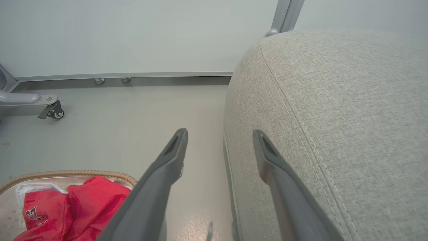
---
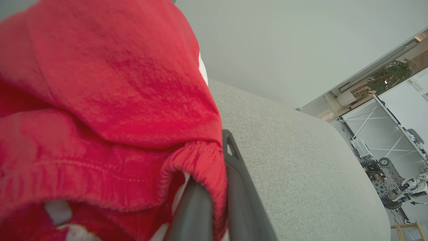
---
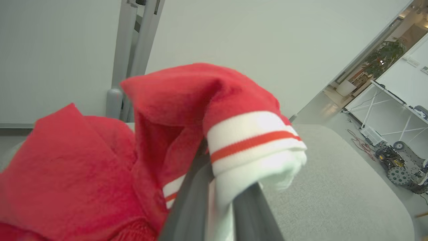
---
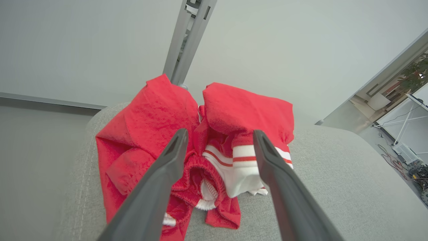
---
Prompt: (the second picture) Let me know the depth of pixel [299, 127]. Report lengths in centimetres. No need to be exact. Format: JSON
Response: {"estimate_cm": 43}

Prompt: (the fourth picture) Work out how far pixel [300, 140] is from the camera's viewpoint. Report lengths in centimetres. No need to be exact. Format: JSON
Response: {"estimate_cm": 44}

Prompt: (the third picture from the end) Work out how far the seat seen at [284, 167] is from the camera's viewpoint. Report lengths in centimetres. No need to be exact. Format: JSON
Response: {"estimate_cm": 26}

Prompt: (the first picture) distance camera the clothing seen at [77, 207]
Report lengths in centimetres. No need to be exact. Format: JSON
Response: {"estimate_cm": 28}

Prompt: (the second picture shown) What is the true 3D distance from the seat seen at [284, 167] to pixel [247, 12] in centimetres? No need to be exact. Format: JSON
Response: {"estimate_cm": 44}

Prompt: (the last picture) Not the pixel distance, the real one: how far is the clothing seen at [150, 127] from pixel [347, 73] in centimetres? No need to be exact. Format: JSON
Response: {"estimate_cm": 99}

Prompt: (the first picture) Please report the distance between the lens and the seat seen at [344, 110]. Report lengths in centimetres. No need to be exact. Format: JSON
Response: {"estimate_cm": 15}

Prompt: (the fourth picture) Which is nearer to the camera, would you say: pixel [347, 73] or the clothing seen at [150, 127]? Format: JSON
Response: {"estimate": "clothing seen at [150, 127]"}

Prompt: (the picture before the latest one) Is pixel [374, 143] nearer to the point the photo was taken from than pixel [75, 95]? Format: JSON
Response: {"estimate": false}

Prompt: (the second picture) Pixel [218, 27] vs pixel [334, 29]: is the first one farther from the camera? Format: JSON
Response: {"estimate": false}

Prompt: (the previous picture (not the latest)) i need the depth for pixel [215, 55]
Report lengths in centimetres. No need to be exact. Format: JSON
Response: {"estimate_cm": 53}

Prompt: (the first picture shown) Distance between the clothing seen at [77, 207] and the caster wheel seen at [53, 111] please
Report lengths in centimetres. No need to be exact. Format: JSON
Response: {"estimate_cm": 43}

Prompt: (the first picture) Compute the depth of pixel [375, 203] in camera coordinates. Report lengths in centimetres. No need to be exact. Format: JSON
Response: {"estimate_cm": 11}

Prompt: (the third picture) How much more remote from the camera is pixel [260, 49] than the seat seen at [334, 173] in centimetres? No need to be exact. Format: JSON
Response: {"estimate_cm": 13}

